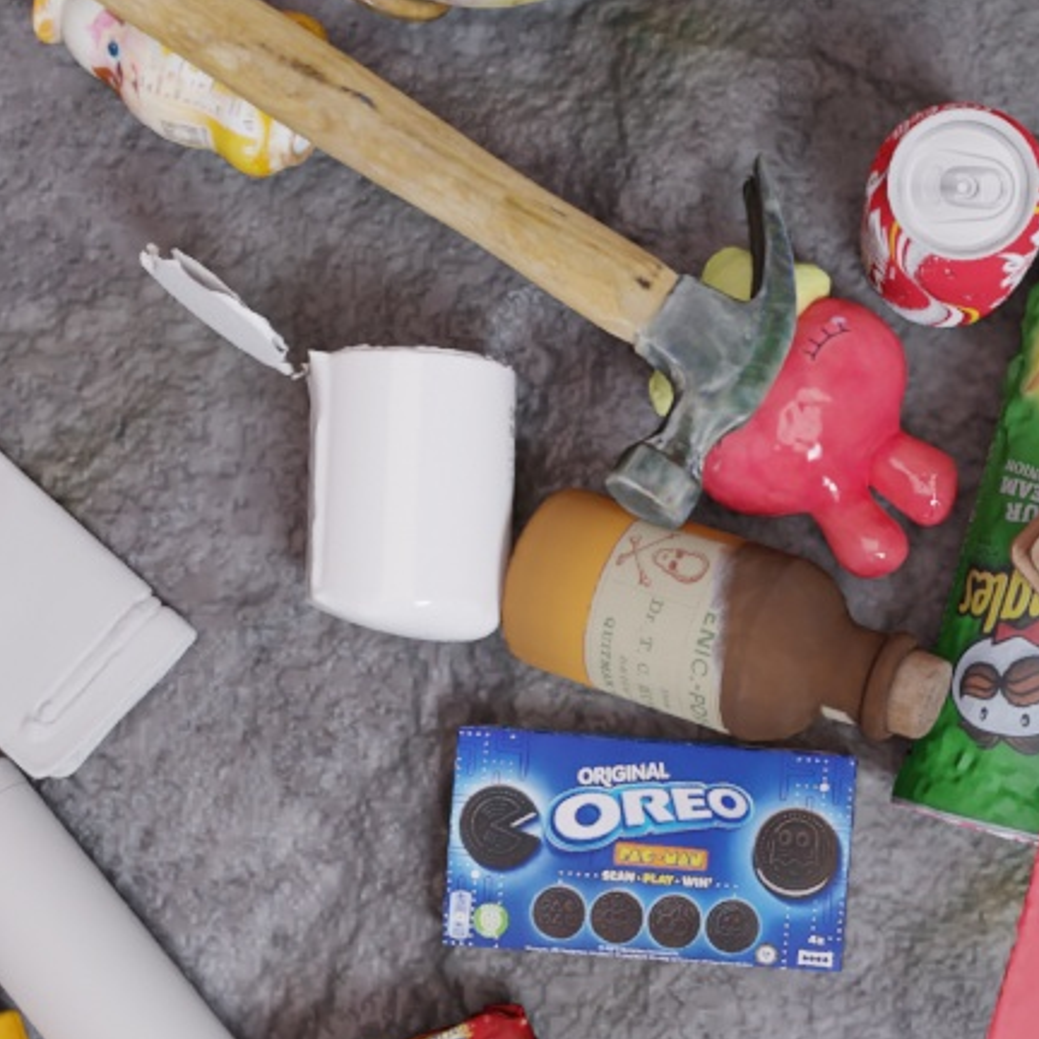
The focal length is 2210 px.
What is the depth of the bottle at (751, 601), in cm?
78.3
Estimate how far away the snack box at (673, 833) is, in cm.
82.3
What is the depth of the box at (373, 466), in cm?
79.5
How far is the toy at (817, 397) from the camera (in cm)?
81.6
